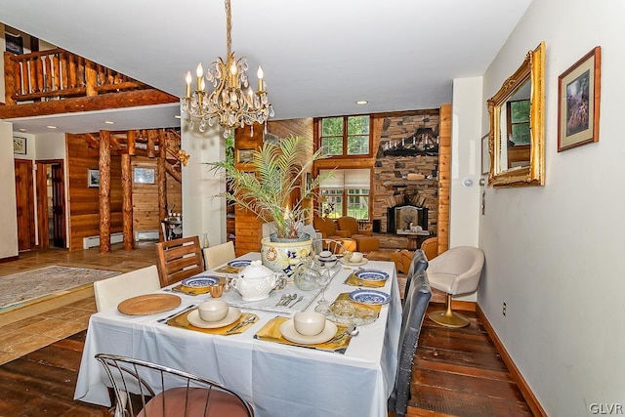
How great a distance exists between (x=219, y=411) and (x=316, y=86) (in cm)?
327

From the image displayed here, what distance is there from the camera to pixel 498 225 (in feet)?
8.93

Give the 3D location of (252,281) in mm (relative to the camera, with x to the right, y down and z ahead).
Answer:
(-308, 376, 1673)

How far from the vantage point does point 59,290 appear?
161 inches

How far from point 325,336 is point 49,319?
3428 millimetres

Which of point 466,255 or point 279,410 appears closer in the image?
point 279,410

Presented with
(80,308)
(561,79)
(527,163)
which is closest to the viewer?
(561,79)

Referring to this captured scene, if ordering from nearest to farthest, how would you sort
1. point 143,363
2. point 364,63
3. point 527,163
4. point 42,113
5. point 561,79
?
1. point 143,363
2. point 561,79
3. point 527,163
4. point 364,63
5. point 42,113

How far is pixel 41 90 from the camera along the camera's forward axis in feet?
18.5

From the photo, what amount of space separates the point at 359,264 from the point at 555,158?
1.41 metres

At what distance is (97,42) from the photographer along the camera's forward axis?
2.60 metres

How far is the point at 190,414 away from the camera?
1.22 m

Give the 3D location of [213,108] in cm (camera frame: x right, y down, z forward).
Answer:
(-66, -67, 218)

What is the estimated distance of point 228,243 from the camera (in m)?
3.03

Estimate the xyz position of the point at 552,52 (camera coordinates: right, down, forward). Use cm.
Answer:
(132, -86, 180)

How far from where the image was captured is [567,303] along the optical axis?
156cm

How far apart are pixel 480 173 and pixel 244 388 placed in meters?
3.10

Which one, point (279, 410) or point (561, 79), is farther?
point (561, 79)

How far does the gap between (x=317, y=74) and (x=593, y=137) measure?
2477 millimetres

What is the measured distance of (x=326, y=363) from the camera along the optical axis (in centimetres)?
115

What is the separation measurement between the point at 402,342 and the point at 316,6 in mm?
2035

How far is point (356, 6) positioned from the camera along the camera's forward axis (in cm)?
210

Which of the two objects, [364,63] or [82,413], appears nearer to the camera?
[82,413]
